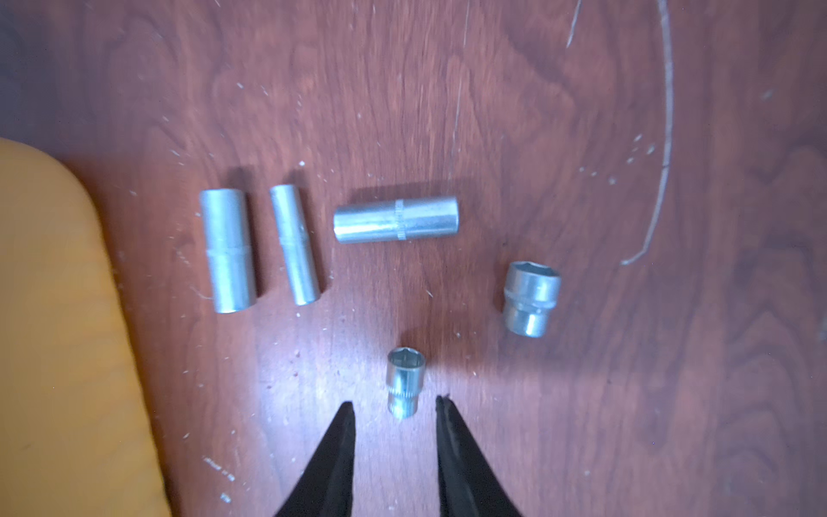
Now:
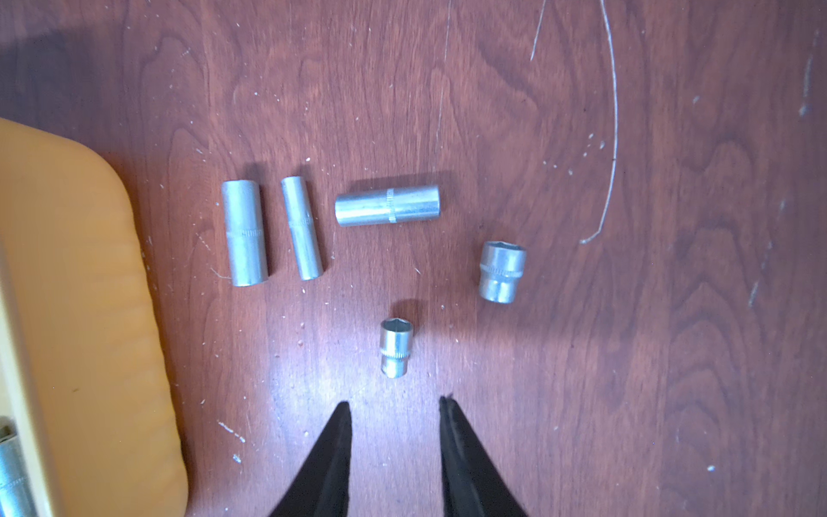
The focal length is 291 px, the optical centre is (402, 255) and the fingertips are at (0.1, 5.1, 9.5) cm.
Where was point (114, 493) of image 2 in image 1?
out of view
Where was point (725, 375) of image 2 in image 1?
[788, 418]
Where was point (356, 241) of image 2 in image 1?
[359, 258]
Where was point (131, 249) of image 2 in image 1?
[98, 270]
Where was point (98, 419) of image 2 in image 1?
[59, 475]
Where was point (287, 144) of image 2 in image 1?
[277, 146]
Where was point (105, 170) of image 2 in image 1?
[64, 177]
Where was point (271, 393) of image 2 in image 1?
[263, 428]
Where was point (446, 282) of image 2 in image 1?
[463, 307]
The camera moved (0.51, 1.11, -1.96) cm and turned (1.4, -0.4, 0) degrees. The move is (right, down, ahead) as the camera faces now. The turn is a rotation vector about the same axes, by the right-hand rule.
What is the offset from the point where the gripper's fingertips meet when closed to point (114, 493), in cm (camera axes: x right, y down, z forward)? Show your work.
Same point in image 1: out of view, so can't triangulate
Depth by eye ~ 12.2 cm
Right of the camera ~ -12.2 cm
Down from the camera ~ 9.4 cm
From the fingertips = (right, down, depth) - fingertips = (-12.2, 9.4, 12.2) - (0.1, 5.1, 9.5) = (-12.3, 4.3, 2.7) cm
Between the fingers? no
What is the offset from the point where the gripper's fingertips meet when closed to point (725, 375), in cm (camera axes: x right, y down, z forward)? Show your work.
Same point in image 1: (788, 418)
Lens distortion: small
Without the rotation = (788, 418) rotated by (-1.4, 0.4, 0) degrees = (799, 429)
Shift in x = 799 - 725 = 74 px
Pixels from centre = 799 - 402 = 397 px
Depth = (focal length * move right - pixels from centre * move ahead) / shift = (291 * 0.51 - 397 * (-1.96)) / 74 = (148.41 - (-778.12)) / 74 = 926.53 / 74 = 12.5 cm
Right of the camera ~ 14.0 cm
Down from the camera ~ 4.8 cm
From the fingertips = (right, down, depth) - fingertips = (14.0, 4.8, 12.5) - (0.1, 5.1, 9.5) = (13.9, -0.3, 3.0) cm
Between the fingers? no
